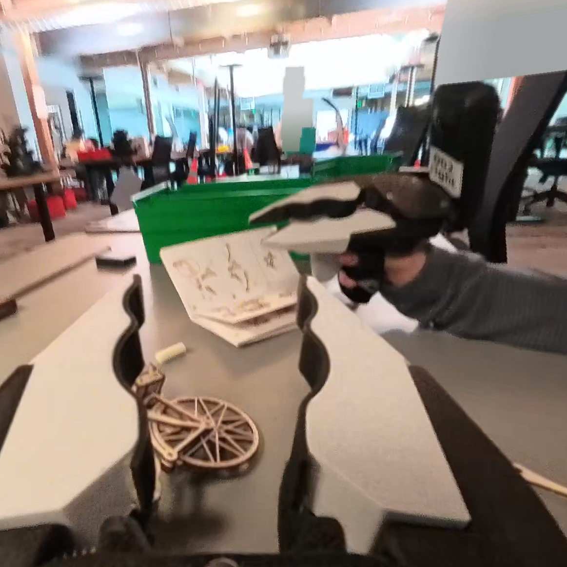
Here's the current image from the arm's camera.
How far away does the wooden bicycle model @ [199, 427] sit from the point where this was shot?
Close to 227 mm.
Looking at this photo, would you say the spot at pixel [317, 162] is nearer to the camera than the instruction booklet @ [229, 281]? Answer yes or no.
no
Report the point-to-point distance between the spot at pixel [1, 369] and the instruction booklet @ [229, 281].
~247 mm
In this photo, does the spot at pixel [154, 432] lie less than 100 mm from the point the shot was taken from? Answer yes or no.
no
Measure the wooden bicycle model @ [199, 427] to the spot at pixel [422, 356], straight line.
roughly 202 mm
Could you work out the distance between the spot at pixel [68, 477] and the spot at pixel [270, 262]?
Close to 437 mm.
Tell me the distance from the viewpoint to the spot at pixel [270, 262].
Close to 492 mm.
